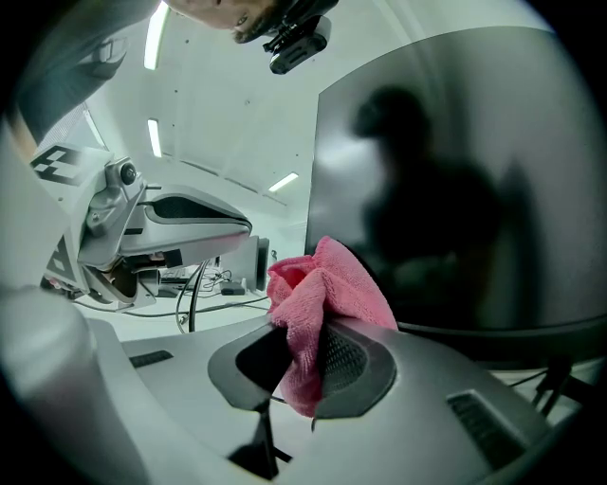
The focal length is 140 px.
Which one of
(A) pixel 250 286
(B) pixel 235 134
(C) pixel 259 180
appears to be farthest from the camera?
(C) pixel 259 180

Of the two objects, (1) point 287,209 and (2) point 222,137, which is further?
(1) point 287,209

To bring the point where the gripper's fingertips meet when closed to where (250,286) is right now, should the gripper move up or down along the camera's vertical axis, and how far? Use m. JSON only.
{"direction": "down", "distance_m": 0.152}

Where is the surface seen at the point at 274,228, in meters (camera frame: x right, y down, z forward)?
(-0.998, -0.503, 4.867)

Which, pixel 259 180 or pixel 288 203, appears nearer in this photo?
pixel 259 180

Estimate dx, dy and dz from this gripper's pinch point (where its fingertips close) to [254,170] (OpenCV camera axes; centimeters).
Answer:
(-131.4, -203.8, 342.2)

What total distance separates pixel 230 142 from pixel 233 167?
2.924 feet

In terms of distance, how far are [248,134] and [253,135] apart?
119 millimetres

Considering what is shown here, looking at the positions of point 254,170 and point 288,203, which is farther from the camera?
point 288,203

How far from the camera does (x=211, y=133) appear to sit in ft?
7.551

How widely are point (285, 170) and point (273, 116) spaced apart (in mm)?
1561

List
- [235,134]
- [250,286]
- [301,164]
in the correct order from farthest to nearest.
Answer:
1. [301,164]
2. [235,134]
3. [250,286]

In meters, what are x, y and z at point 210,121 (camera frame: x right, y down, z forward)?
(-1.834, -2.393, 2.015)

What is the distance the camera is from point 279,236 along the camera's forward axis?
16.306 ft

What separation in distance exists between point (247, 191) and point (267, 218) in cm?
110.9

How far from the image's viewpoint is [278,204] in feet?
16.580

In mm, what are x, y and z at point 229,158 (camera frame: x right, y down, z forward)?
(-1873, -2135, 3074)

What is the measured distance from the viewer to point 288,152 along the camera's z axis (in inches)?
112.39

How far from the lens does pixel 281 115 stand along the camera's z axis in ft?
6.453

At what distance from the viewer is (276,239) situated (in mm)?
4897

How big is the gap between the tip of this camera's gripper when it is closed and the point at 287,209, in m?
5.261

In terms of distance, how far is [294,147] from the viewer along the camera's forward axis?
2713 mm

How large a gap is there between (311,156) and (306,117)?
0.963 m

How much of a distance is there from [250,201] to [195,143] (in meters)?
2.278

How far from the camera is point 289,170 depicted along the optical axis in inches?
137.86

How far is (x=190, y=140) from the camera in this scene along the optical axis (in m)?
2.423
